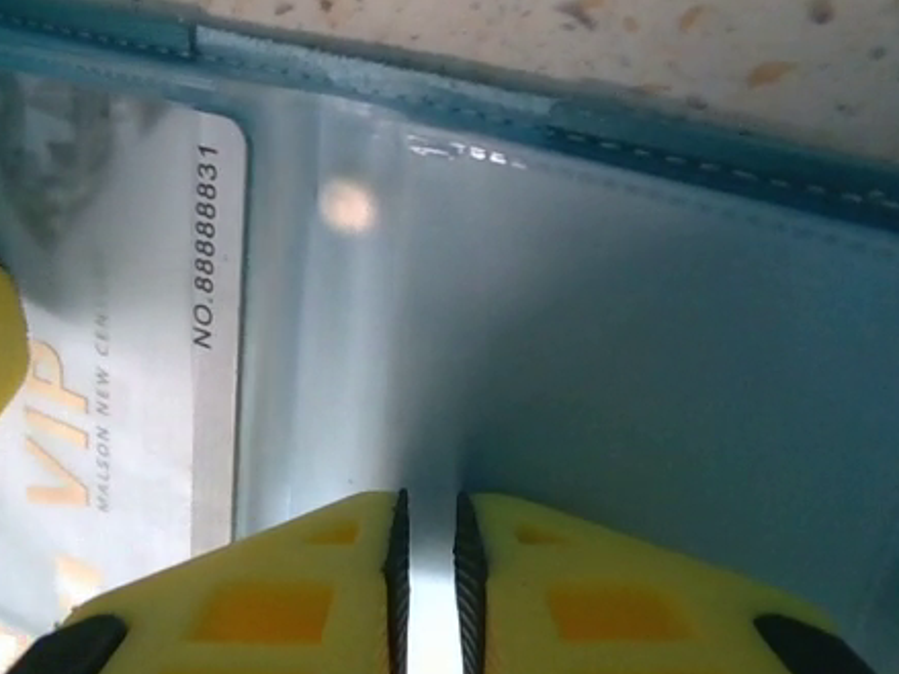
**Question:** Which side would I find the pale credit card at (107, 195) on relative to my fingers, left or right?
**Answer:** left

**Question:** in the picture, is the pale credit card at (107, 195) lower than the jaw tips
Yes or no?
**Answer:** No

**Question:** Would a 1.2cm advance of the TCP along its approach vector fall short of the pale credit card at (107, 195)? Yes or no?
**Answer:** Yes

